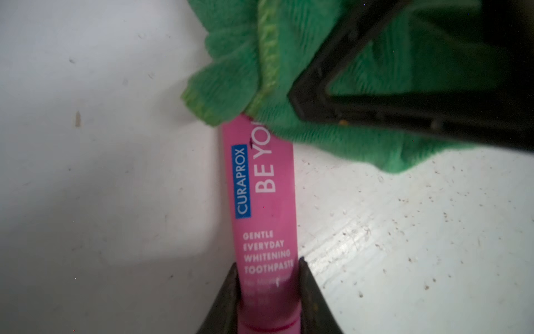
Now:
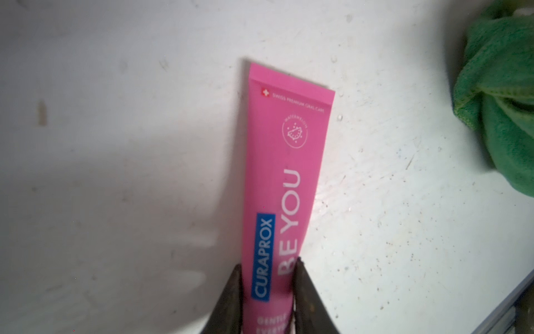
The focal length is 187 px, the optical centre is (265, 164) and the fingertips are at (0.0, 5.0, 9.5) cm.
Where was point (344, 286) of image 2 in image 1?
[358, 254]
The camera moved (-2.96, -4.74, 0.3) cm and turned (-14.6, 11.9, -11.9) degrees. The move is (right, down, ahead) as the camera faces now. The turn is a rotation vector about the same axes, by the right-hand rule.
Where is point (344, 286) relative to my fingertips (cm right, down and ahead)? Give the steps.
Same point in image 1: (358, 254)
Lens distortion: small
Without the rotation = (358, 254) rotated by (14.6, -11.9, 11.9) degrees = (295, 208)
Disparity in y = 208 - 286 = -78 px
Pixels from centre = 208 - 164 = 44 px
Depth = (focal length * move down - pixels from centre * move ahead) / disparity = (187 * (-4.74) - 44 * 0.3) / (-78) = (-886.38 - 13.2) / (-78) = -899.58 / (-78) = 11.5 cm
Right of the camera ~ 4.8 cm
Down from the camera ~ 7.1 cm
From the fingertips = (right, down, depth) - fingertips = (4.8, 7.1, 11.5) - (0.0, 5.0, 9.5) = (4.8, 2.1, 2.0) cm
Between the fingers? no
